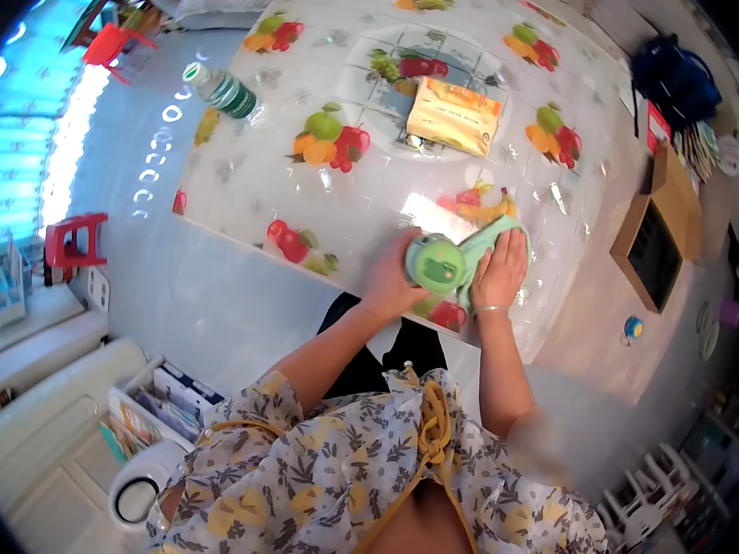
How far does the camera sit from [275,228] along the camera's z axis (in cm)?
47.1

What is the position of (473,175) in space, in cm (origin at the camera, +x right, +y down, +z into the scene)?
(17.3, -17.0, 43.0)

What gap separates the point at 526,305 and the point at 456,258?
0.848ft

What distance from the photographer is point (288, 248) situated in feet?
1.564

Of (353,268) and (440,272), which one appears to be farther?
(353,268)

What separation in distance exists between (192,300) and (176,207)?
3.397ft

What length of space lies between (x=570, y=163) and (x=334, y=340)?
1.713ft

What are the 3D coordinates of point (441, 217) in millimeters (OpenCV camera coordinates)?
(118, -98, 449)

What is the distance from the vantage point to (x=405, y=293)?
0.394 metres

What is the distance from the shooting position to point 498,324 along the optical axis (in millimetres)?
398

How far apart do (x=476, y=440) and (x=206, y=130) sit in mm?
647

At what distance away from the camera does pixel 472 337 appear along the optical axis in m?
0.478

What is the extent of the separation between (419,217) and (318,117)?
24.6 cm

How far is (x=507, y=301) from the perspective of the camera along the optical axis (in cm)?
42.1

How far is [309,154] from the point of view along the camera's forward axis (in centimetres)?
44.1

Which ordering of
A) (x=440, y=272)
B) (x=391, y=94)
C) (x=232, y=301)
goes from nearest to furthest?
1. (x=440, y=272)
2. (x=391, y=94)
3. (x=232, y=301)

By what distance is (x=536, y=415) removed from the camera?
30.6 cm

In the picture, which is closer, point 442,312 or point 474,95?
point 474,95

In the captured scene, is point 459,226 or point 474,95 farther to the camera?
point 459,226

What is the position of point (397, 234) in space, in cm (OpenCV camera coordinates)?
(4.6, -6.9, 45.8)

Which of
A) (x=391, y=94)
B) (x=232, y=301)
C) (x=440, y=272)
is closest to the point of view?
(x=440, y=272)

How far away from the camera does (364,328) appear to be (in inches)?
14.24

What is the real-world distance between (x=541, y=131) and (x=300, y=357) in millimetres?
548
